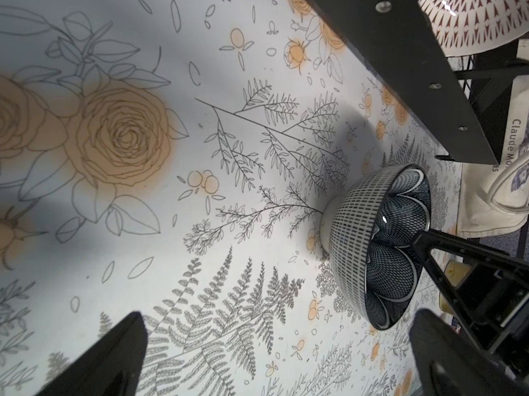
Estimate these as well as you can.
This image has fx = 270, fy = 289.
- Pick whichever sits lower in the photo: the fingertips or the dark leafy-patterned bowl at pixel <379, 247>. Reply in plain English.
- In the photo, the fingertips appear lower than the dark leafy-patterned bowl at pixel <379, 247>.
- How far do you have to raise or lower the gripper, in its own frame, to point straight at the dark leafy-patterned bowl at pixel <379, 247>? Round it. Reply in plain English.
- The up/down move of the end effector in its own frame that lines it up with the dark leafy-patterned bowl at pixel <379, 247> is 3 inches down.
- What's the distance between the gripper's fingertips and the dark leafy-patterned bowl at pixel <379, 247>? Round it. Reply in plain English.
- The separation between the fingertips and the dark leafy-patterned bowl at pixel <379, 247> measures 7 inches.
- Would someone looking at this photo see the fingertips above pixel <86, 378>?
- Yes.
